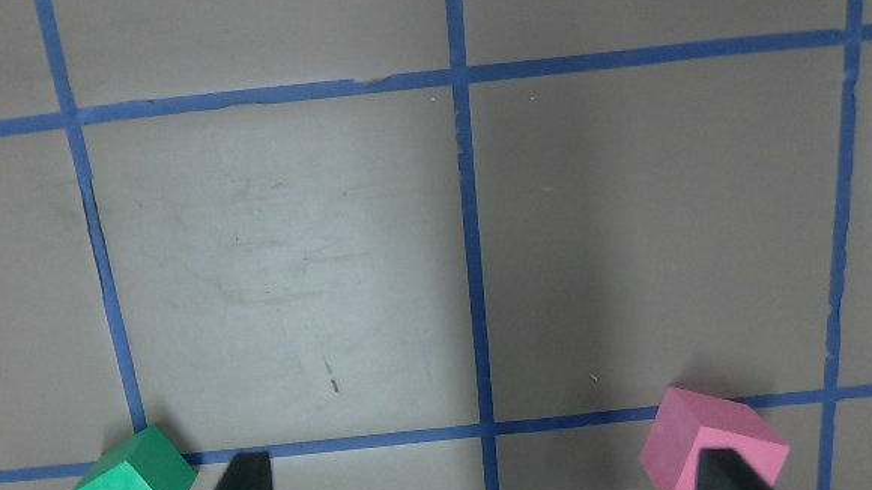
what's the in-plane offset to the green cube from the tool tip's line
Answer: Left by 20.3 cm, down by 14.1 cm
